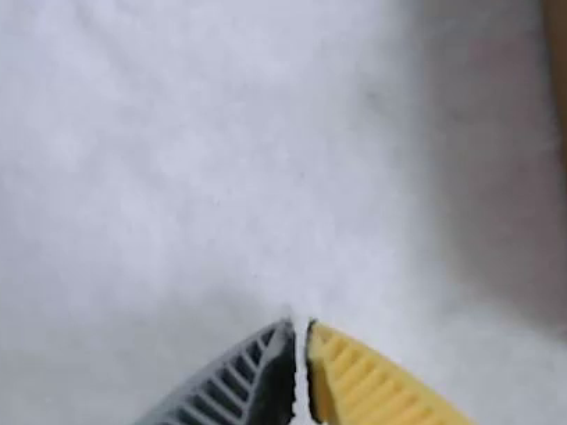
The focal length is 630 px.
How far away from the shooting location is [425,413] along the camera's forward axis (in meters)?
0.101

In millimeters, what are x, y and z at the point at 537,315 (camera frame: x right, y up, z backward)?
(64, -26, -154)

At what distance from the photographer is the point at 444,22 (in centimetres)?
16.7

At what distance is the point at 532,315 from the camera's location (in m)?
0.154

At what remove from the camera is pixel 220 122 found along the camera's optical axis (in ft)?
0.552

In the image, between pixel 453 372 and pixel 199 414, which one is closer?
pixel 199 414

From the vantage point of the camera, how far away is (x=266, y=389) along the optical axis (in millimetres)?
109

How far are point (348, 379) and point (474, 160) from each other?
0.077 metres

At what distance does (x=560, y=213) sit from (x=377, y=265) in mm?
50

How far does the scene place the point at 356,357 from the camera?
0.119m

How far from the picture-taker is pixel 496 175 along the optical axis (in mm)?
161

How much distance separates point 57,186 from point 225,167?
0.044 m

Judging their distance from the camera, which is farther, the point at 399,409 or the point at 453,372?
the point at 453,372

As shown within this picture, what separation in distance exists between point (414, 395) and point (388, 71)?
9.3 centimetres

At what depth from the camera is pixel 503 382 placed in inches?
5.97

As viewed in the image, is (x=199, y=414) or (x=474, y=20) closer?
(x=199, y=414)

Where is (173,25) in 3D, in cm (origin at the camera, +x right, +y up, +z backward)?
(-2.9, 5.0, -17.2)

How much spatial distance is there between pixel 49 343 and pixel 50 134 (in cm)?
5.4

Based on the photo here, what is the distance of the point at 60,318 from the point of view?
0.163 meters

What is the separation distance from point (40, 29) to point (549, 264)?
147 mm

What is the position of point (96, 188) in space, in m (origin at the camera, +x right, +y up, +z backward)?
(-0.048, 0.006, -0.168)
